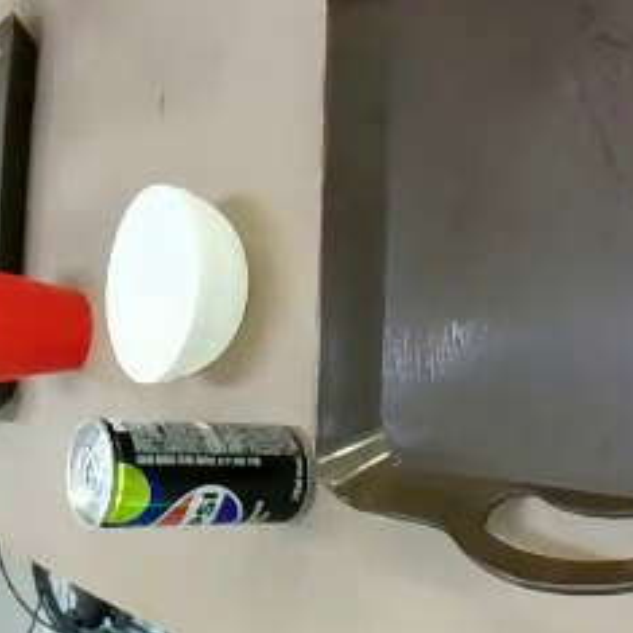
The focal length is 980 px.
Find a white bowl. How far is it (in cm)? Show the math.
Pixel: (179, 262)
Endpoints: (176, 189), (176, 378)
Span in pixels = 378 - 189 = 189 px
Actual span ≈ 10.4 cm
Depth = focal length · actual span / span in pixels = 980 · 10.4 / 189 = 53.9 cm
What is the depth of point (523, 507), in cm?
37.3
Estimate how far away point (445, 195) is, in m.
0.408
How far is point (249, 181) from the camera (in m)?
0.546
